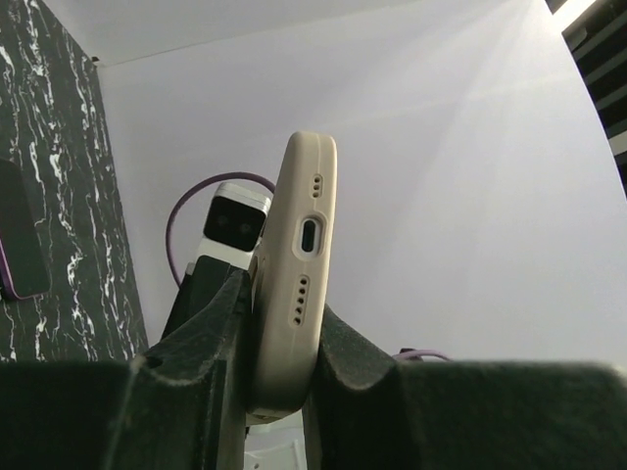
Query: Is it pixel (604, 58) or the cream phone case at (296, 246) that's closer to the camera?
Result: cream phone case at (296, 246)
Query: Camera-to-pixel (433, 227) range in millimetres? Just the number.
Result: 835
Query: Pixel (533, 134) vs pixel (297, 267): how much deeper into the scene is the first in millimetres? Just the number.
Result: 759
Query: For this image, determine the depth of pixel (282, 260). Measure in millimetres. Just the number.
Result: 101
